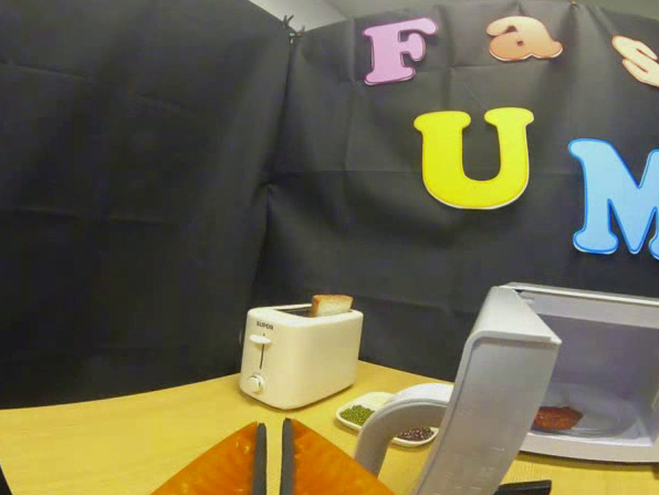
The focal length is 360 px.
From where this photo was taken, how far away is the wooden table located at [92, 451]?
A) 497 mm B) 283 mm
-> B)
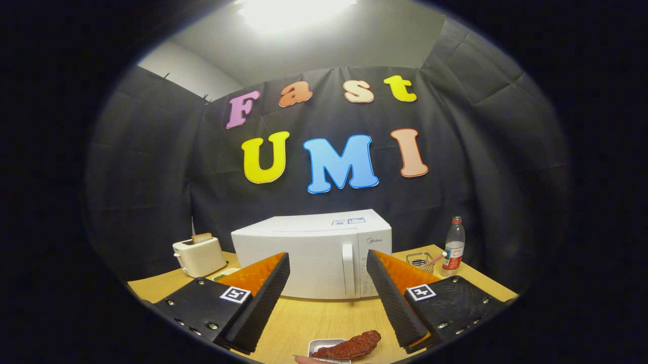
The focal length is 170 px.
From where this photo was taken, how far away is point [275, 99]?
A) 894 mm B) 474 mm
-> A)
